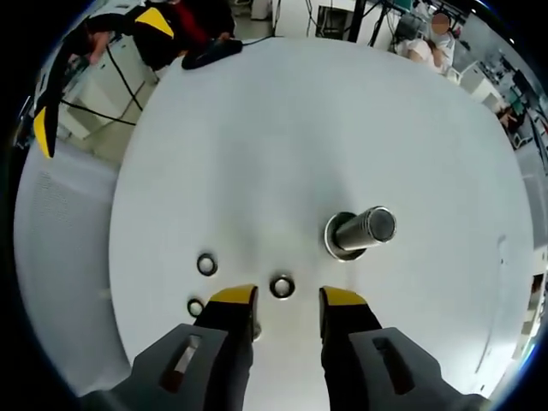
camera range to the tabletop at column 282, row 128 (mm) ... 171
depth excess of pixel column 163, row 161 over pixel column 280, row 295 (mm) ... 35
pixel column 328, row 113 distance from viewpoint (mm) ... 177
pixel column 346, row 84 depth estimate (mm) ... 194
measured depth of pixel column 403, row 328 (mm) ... 116
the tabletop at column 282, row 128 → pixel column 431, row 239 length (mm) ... 192
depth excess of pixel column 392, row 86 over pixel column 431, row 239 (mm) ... 61
